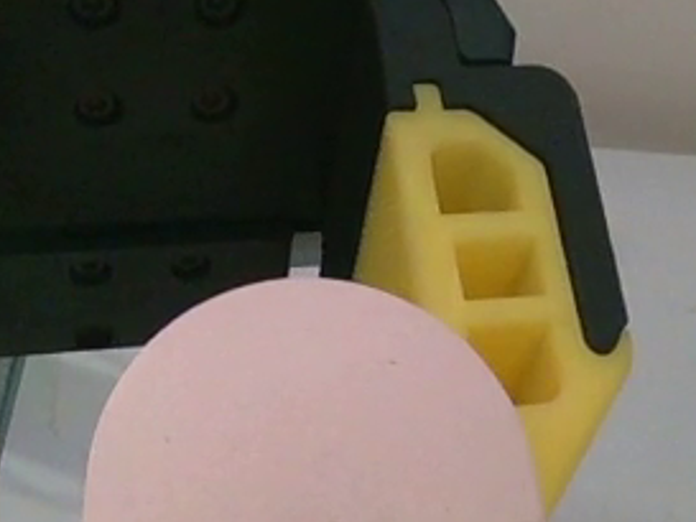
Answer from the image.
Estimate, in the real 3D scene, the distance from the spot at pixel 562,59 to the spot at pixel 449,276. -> About 28.1 in.
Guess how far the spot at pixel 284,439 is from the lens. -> About 3.2 in.
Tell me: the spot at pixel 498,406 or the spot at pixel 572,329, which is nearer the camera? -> The spot at pixel 498,406.
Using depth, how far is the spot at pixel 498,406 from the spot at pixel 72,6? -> About 3.2 in.
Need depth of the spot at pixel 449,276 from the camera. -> About 4.6 in.
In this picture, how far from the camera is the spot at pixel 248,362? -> About 3.3 in.
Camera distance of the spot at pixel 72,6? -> About 5.2 in.
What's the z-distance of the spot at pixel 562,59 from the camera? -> About 31.5 in.
